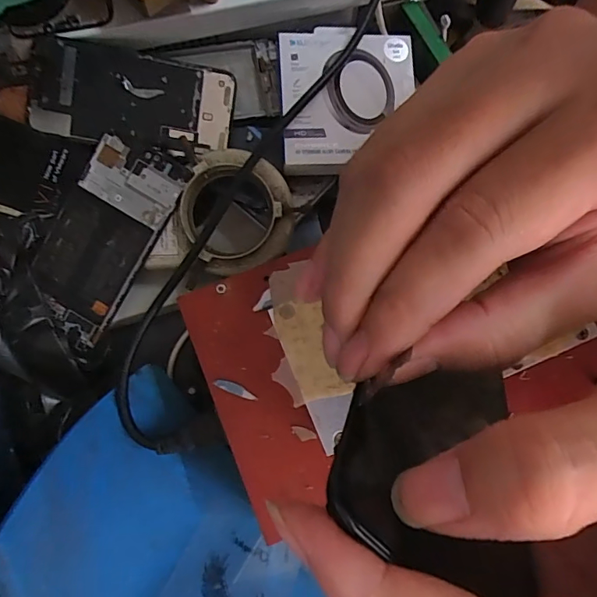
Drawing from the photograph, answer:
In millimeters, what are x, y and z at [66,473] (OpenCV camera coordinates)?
(-129, 98, 260)

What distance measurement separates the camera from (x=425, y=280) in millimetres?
118

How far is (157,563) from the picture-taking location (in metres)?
0.294

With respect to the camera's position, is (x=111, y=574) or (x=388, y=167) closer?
(x=388, y=167)

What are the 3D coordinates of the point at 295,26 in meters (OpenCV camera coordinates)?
(-0.002, -0.227, 0.389)

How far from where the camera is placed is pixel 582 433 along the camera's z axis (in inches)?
3.68

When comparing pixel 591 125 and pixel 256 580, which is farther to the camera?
pixel 256 580

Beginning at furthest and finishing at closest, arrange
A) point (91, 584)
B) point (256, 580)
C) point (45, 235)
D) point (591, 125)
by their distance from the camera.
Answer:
point (45, 235), point (256, 580), point (91, 584), point (591, 125)

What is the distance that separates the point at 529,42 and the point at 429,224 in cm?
5.1

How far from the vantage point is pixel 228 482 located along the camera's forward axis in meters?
0.330

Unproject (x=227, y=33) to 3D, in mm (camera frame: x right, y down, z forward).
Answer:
(-58, -214, 377)

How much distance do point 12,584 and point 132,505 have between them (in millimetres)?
95

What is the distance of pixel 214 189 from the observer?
373 mm

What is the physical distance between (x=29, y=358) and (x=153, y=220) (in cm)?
13.1

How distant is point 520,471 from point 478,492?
1.2cm

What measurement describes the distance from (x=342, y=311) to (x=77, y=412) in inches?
11.42

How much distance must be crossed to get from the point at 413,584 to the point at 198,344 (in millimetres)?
222

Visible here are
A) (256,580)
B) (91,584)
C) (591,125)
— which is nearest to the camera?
(591,125)

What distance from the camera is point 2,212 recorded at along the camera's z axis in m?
0.347

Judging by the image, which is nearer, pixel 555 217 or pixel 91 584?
pixel 555 217

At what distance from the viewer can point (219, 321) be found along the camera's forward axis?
0.299 m

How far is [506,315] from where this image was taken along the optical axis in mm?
126

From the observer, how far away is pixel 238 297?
303 millimetres
